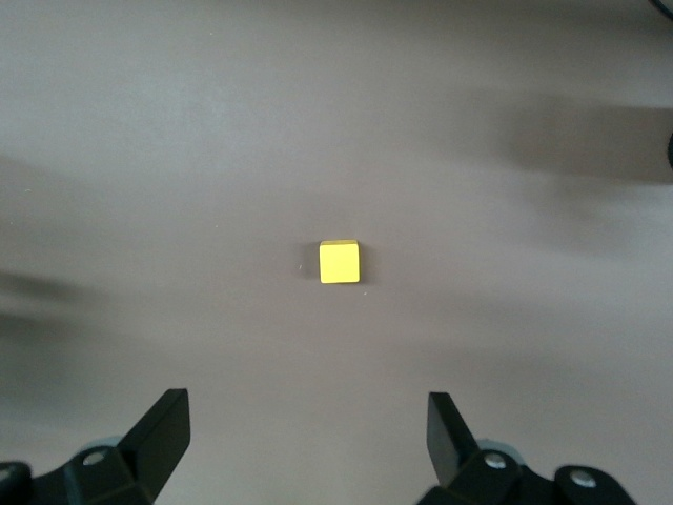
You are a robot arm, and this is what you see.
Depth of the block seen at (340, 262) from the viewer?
522 millimetres.

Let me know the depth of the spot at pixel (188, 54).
541 millimetres.

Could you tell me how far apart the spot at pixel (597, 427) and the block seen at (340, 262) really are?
453 millimetres.

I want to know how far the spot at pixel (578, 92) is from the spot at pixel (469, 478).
573 millimetres.

